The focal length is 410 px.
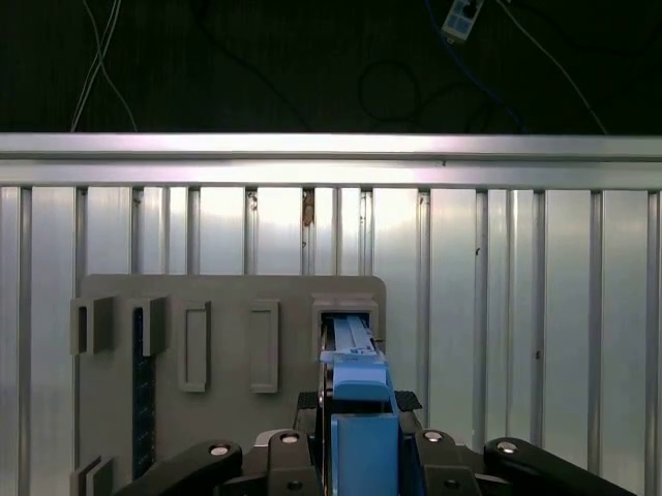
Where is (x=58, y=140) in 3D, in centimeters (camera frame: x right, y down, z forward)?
(-18.9, -7.9, 28.4)

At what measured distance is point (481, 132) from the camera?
1107 millimetres

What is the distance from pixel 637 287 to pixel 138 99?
1206 mm

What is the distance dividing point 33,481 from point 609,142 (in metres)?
0.46

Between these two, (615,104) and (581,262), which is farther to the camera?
(615,104)

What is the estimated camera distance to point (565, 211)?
28.1 centimetres

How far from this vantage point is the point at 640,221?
0.28m

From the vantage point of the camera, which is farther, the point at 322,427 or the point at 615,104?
the point at 615,104

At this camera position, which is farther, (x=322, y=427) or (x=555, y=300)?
(x=555, y=300)

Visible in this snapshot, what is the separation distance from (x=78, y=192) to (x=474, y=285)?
285 mm

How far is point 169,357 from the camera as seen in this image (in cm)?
27.6

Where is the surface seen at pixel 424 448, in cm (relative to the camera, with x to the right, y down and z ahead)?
(2.5, 5.1, 10.6)

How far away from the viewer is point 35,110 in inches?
44.45

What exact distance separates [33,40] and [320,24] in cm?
79.8

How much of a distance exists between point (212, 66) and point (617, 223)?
3.596 ft

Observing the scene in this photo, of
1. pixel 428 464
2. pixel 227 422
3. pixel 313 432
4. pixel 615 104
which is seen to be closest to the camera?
pixel 428 464

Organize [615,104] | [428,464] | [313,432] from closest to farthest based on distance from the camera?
[428,464] < [313,432] < [615,104]

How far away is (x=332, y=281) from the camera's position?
0.28 meters

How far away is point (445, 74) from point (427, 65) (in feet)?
0.18

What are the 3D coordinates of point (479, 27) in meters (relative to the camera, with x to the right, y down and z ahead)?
(0.407, -0.609, 1.098)

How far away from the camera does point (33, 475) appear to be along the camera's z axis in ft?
0.93

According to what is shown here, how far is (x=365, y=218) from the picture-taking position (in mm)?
286

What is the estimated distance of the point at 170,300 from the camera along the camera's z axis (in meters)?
0.27
